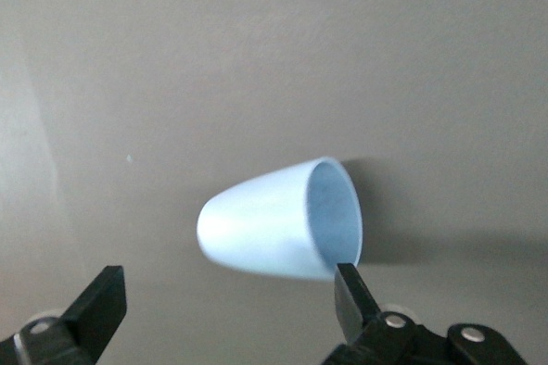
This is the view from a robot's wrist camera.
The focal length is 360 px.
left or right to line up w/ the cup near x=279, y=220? Right.
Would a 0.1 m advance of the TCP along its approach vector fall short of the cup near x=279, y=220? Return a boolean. False
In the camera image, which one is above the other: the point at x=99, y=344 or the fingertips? The fingertips.
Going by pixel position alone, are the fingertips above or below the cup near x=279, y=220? Below.
